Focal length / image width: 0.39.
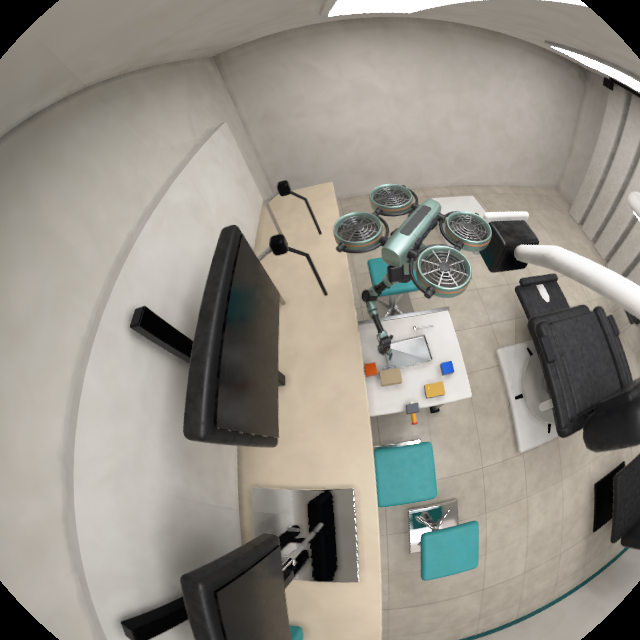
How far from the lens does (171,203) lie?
119.6 cm

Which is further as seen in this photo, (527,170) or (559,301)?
(527,170)

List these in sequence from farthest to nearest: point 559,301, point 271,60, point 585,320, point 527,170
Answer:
point 527,170 > point 271,60 > point 559,301 > point 585,320

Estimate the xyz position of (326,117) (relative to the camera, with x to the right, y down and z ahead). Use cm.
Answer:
(9.2, -287.9, 272.0)

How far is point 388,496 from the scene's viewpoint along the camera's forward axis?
1345 millimetres

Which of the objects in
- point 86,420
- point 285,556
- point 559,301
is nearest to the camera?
point 86,420

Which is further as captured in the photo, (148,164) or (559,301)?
(559,301)

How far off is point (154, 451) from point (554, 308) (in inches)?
131.74

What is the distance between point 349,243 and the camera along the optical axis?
1120 mm

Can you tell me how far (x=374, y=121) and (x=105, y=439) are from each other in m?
4.292

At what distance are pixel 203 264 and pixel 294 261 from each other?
2.987ft

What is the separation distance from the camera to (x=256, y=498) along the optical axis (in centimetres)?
130.2

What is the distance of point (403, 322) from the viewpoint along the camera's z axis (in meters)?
1.779

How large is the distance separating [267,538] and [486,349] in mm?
2630

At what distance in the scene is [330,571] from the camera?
38.10 inches

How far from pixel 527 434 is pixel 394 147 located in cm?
421.9

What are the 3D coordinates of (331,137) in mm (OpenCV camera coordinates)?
(171, -2717, 3013)

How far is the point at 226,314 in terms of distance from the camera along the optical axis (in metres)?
0.868

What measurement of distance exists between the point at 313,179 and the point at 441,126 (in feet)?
7.589

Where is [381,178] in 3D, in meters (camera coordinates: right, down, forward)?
(1.043, -2.401, 3.667)

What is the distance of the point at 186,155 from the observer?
58.92 inches

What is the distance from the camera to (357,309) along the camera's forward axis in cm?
290.2

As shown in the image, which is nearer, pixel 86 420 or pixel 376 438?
pixel 86 420
